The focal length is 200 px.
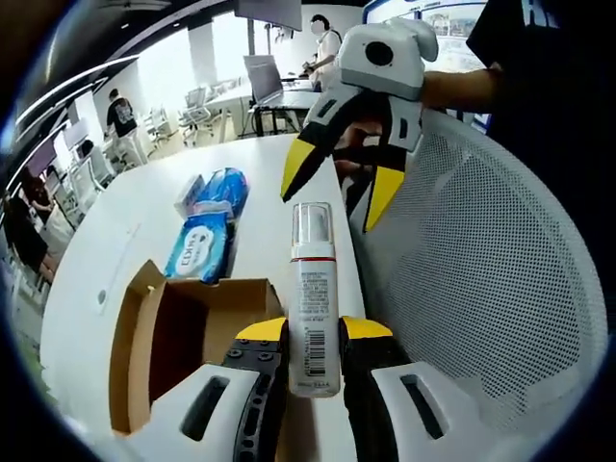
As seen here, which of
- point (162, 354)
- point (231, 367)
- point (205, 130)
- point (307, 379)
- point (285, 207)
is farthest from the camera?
point (205, 130)

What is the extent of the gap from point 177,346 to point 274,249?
0.241 meters

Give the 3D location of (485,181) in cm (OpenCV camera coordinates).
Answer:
(18.4, -5.2, 15.8)

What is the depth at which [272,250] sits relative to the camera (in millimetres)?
367

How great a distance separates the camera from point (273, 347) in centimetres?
7.6

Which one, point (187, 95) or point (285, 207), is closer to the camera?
point (285, 207)

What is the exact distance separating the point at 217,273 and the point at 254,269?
68 millimetres

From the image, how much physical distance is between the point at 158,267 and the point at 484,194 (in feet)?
1.833

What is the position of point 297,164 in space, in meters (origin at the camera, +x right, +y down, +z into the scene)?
(-0.013, -0.049, 0.146)

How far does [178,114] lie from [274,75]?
4.123 metres

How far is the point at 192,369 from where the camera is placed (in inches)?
8.07

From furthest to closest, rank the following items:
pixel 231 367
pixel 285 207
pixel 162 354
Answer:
pixel 285 207 > pixel 162 354 > pixel 231 367

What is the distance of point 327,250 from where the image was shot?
0.115m

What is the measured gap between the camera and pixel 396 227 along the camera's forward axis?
0.297 meters

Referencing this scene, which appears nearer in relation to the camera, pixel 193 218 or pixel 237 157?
pixel 193 218

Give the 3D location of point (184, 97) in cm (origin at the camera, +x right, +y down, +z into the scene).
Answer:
(-306.2, -307.9, 326.3)

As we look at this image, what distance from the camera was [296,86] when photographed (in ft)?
5.384

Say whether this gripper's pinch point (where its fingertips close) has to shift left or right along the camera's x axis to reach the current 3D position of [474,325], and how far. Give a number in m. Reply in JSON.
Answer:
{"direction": "right", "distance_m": 0.158}

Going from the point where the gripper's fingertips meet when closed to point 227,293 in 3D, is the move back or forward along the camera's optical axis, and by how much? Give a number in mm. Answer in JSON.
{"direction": "forward", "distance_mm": 117}

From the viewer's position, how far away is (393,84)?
13.0cm

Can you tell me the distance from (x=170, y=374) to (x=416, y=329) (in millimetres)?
327

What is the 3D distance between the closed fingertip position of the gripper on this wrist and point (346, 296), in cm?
19.3

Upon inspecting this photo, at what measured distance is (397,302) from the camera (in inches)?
10.49

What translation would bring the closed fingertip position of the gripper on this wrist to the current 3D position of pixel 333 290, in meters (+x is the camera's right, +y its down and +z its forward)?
(0.012, -0.018, -0.018)

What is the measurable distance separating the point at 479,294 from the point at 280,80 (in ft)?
3.967

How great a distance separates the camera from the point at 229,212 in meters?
0.401

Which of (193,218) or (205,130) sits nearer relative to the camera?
(193,218)
